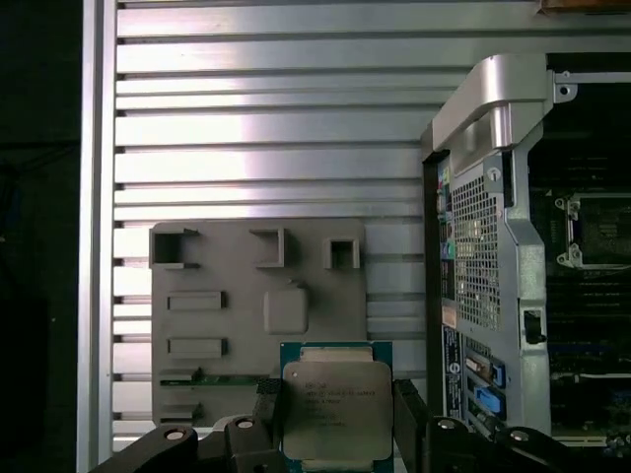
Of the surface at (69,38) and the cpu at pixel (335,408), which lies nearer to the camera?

The cpu at pixel (335,408).

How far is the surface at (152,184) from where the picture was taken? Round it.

42 cm.

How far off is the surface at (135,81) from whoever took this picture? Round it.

42 cm.

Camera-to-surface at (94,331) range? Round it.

41 cm.

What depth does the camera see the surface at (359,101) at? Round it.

41 cm.

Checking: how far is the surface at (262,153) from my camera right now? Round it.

41 cm.

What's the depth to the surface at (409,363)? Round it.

40 cm.

